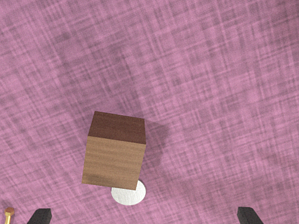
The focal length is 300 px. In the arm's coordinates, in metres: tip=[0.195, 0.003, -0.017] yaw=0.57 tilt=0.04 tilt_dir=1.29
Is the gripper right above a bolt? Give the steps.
Bolt: pixel (8, 215)
Where the gripper would land: (141, 137)
Error right in the picture ≈ -0.101 m
Error up in the picture ≈ -0.061 m
Picture right, in the arm's axes = (cos(yaw), sin(yaw)) = (cos(0.57), sin(0.57)) = (0.842, 0.540)
Picture up, in the arm's axes = (-sin(yaw), cos(yaw)) = (-0.540, 0.842)
Move = error right × picture right + error up × picture up = -0.101 × (0.842, 0.540) + (-0.061) × (-0.540, 0.842) = (-0.052, -0.106) m
Goal = tip + move = (0.195, 0.003) + (-0.052, -0.106) = (0.143, -0.103) m
Distance to move = √((-0.052)² + (-0.106)²) = 0.118 m
Lined up (within 0.02 m)? 0.118 ≥ 0.02, so no
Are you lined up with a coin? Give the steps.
Coin: pixel (129, 195)
Where the gripper would land: (141, 137)
Error right in the picture ≈ -0.009 m
Error up in the picture ≈ -0.048 m
Picture right, in the arm's axes = (cos(yaw), sin(yaw)) = (cos(0.57), sin(0.57)) = (0.842, 0.540)
Picture up, in the arm's axes = (-sin(yaw), cos(yaw)) = (-0.540, 0.842)
Move = error right × picture right + error up × picture up = -0.009 × (0.842, 0.540) + (-0.048) × (-0.540, 0.842) = (0.018, -0.045) m
Goal = tip + move = (0.195, 0.003) + (0.018, -0.045) = (0.213, -0.042) m
Distance to move = √(0.018² + (-0.045)²) = 0.048 m
Lined up (within 0.02 m)? 0.048 ≥ 0.02, so no
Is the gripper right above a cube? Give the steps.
Cube: pixel (114, 150)
Where the gripper would land: (141, 137)
Error right in the picture ≈ -0.016 m
Error up in the picture ≈ 0.012 m (as if seen from straight overhead; perspective puts the point's pixel below the landing spot)
Picture right, in the arm's axes = (cos(yaw), sin(yaw)) = (cos(0.57), sin(0.57)) = (0.842, 0.540)
Picture up, in the arm's axes = (-sin(yaw), cos(yaw)) = (-0.540, 0.842)
Move = error right × picture right + error up × picture up = -0.016 × (0.842, 0.540) + 0.012 × (-0.540, 0.842) = (-0.020, 0.001) m
Goal = tip + move = (0.195, 0.003) + (-0.020, 0.001) = (0.175, 0.004) m
Distance to move = √((-0.020)² + 0.001²) = 0.02002 m
Lined up (within 0.02 m)? 0.02002 ≥ 0.02, so no
